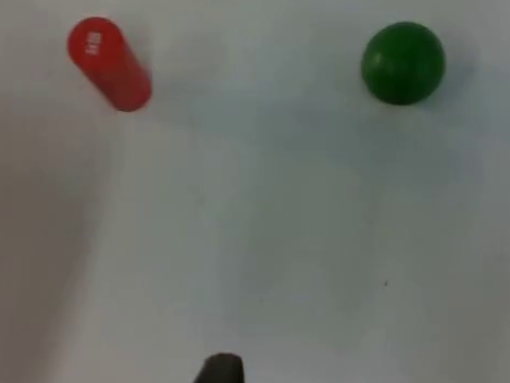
<question>Sweeping the ball at (x=402, y=62) closer to the cylinder at (x=108, y=64): fingers go on which side of the ball at (x=402, y=62), right or left, in the camera view?</question>
<answer>Right</answer>
<question>Drawing a vertical line through the ball at (x=402, y=62), how many of the cylinder at (x=108, y=64) and the ball at (x=402, y=62) lie strictly to its left in the picture: one or none?</question>
<answer>One</answer>
